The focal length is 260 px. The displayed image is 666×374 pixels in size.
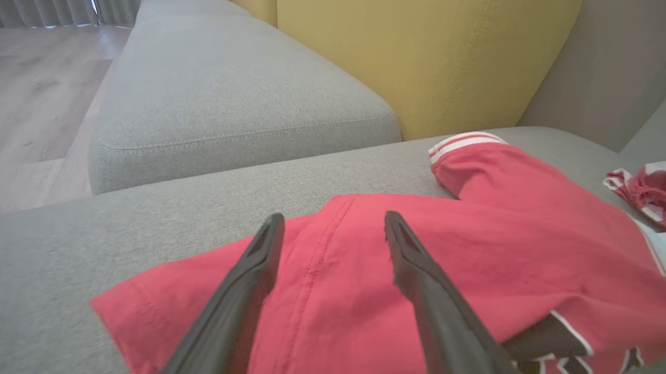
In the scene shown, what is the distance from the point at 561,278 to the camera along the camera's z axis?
14.0cm

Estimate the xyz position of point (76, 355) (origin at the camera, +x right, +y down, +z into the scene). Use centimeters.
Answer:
(-13.1, 8.0, 12.0)

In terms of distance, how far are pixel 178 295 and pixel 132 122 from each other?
0.360 metres

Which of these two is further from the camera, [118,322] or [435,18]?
[435,18]

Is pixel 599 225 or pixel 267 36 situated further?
pixel 267 36

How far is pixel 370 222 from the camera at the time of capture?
0.156m

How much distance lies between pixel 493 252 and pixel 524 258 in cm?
1.8

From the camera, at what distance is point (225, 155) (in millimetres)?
388

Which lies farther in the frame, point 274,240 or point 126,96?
point 126,96

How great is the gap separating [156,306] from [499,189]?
218mm

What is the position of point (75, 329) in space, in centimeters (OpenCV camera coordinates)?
(-14.0, 7.2, 12.9)

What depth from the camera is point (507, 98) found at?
53.7 centimetres

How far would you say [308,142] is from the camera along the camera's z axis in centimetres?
44.4

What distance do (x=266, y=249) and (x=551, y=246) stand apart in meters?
0.162

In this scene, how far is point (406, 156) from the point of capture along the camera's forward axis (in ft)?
1.029

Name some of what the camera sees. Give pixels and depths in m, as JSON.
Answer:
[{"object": "mustard-yellow backrest", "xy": [426, 57], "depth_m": 0.498}]

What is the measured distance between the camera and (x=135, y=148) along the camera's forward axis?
340 mm

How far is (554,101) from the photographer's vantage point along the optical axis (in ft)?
1.869
